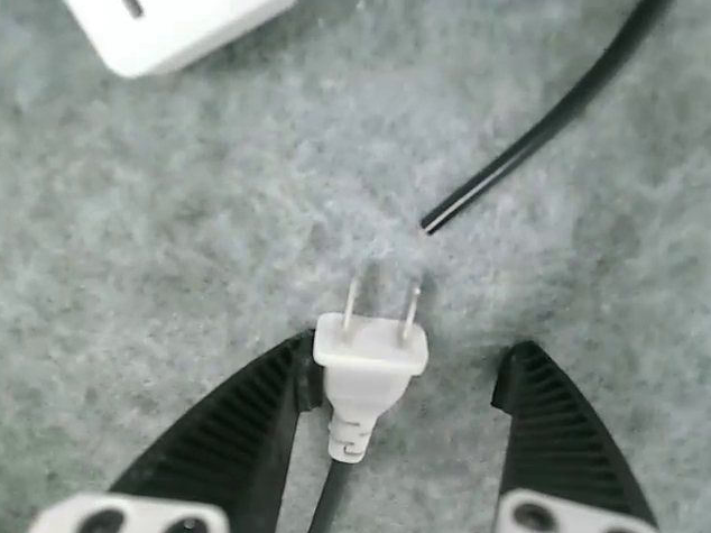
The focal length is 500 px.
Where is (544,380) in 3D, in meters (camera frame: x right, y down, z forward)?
(0.039, 0.024, 0.104)

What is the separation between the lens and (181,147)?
97mm

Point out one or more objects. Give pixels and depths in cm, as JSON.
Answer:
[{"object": "white two-prong plug", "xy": [368, 348], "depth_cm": 10.8}, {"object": "grey counter", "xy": [165, 221], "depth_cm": 10.4}]

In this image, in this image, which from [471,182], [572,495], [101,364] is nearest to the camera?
[572,495]

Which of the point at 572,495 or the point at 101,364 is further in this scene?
the point at 101,364

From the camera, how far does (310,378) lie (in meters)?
0.110

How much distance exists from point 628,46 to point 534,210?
0.033 m

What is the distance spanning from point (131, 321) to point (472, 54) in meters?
0.090

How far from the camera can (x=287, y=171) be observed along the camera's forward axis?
100mm

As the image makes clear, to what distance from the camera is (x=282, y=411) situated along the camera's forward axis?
0.097m

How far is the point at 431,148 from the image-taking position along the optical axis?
9.8 centimetres

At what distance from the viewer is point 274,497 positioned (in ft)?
0.309

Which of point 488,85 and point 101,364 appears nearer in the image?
point 488,85

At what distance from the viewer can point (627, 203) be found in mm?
102

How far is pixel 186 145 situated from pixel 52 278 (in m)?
0.044

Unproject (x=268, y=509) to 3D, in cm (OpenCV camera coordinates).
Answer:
(-1.5, 4.3, 9.1)

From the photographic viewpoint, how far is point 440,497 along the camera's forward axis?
0.454ft
